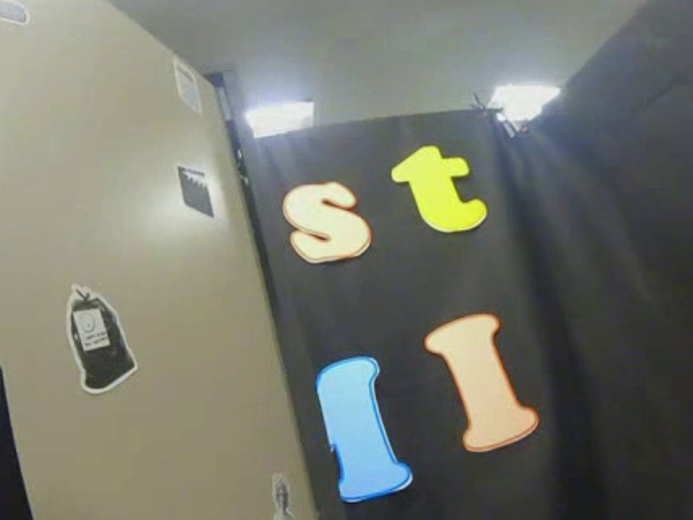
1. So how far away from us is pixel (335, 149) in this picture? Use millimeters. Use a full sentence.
From the lens, pixel (335, 149) is about 1363 millimetres away.
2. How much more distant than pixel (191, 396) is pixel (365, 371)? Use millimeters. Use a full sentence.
In this image, pixel (365, 371) is behind pixel (191, 396) by roughly 708 millimetres.
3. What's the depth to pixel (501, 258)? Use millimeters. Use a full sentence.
Seen from the camera, pixel (501, 258) lies at a depth of 1183 millimetres.
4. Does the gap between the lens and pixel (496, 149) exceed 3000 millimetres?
nope
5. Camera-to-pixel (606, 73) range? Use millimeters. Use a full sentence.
Measured from the camera, pixel (606, 73) is 1018 millimetres away.
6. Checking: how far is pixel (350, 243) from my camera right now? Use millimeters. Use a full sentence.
In this image, the depth of pixel (350, 243) is roughly 1179 millimetres.
